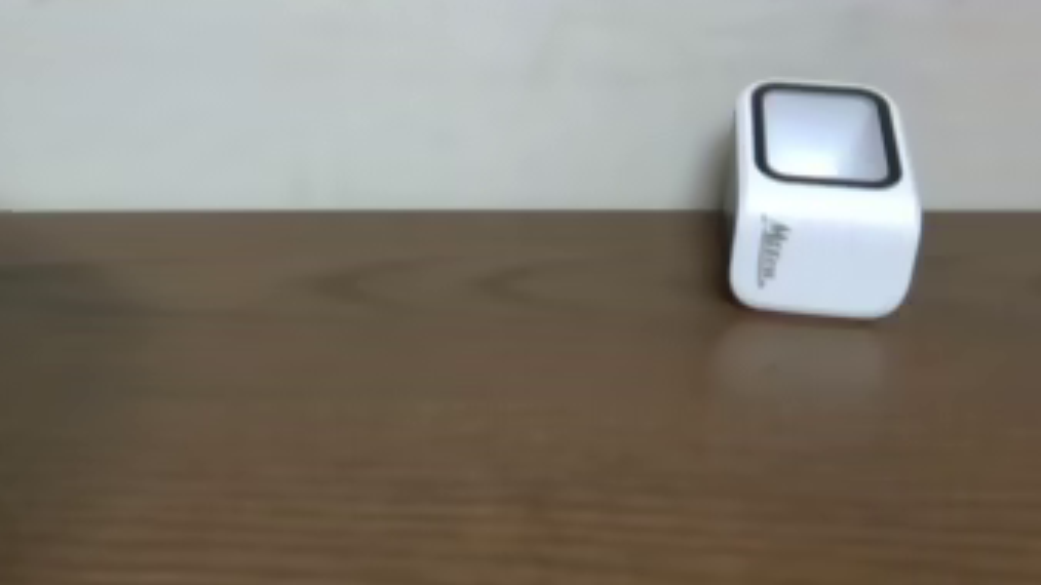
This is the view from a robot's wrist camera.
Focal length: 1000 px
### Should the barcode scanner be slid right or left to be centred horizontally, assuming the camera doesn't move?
Left

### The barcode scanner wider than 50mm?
Yes

